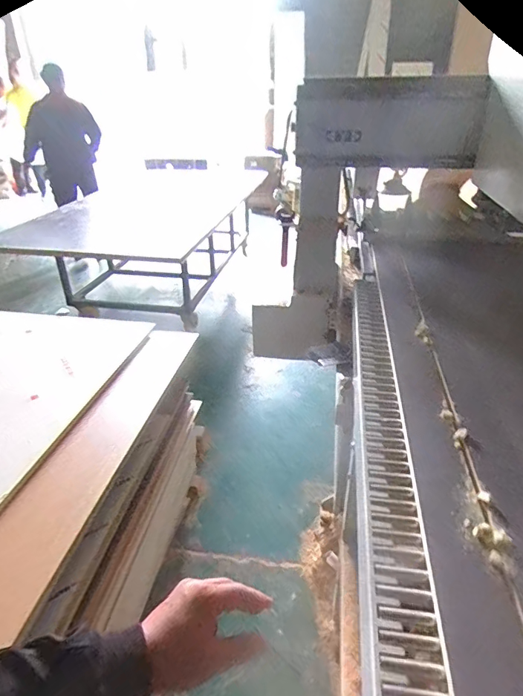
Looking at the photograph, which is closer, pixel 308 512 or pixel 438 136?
pixel 438 136

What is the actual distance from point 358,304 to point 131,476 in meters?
0.84

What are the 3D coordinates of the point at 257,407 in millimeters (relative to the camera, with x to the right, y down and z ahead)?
(-24, 344, 2589)

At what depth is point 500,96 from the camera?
4.660ft

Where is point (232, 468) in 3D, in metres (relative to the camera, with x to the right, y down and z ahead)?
(-0.146, 0.599, 2.231)

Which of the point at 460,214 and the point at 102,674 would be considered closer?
the point at 102,674

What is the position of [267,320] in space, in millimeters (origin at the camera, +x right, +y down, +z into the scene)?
(23, -113, 1816)

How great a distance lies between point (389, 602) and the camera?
1.945ft

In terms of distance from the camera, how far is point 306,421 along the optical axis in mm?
2429

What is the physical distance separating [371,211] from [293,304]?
0.46 m

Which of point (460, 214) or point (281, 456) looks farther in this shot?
point (281, 456)

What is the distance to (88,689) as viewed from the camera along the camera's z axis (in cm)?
37.1

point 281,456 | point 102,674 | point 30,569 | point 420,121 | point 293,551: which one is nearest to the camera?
point 102,674

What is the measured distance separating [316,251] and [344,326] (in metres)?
0.31

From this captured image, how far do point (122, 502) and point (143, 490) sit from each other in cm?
10.7

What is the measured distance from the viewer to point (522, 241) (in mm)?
1602

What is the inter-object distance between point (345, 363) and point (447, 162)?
2.877 feet

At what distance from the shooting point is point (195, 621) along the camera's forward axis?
42.1cm

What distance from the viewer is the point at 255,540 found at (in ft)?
6.04

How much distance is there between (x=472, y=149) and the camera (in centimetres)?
157.9

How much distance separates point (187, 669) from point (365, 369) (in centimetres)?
77.7

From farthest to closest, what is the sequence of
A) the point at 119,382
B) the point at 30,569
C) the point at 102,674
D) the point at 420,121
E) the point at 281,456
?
the point at 281,456
the point at 420,121
the point at 119,382
the point at 30,569
the point at 102,674

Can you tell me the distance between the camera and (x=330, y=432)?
231.1cm
